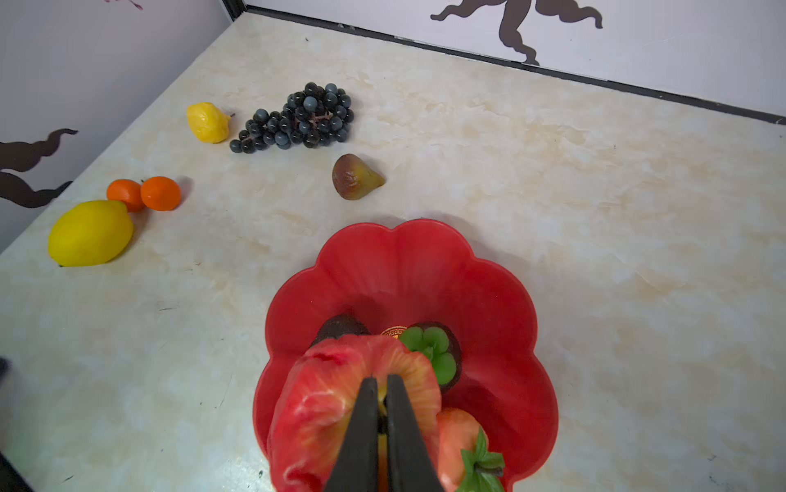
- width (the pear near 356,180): 5.3 cm
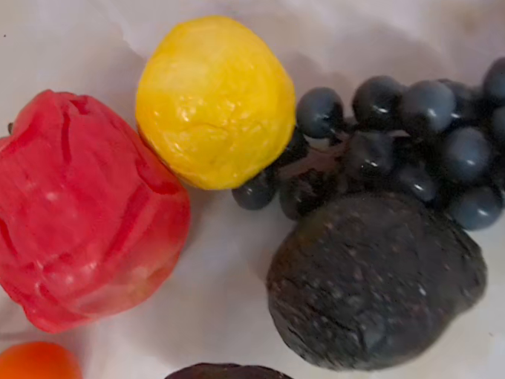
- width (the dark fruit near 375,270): 6.5 cm
